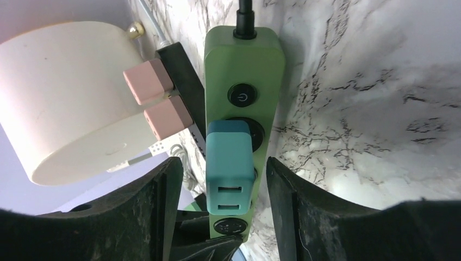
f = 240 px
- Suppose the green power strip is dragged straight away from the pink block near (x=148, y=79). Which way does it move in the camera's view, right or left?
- Right
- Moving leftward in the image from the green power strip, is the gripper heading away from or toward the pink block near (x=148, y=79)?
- Toward
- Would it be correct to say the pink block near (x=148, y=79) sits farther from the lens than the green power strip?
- Yes
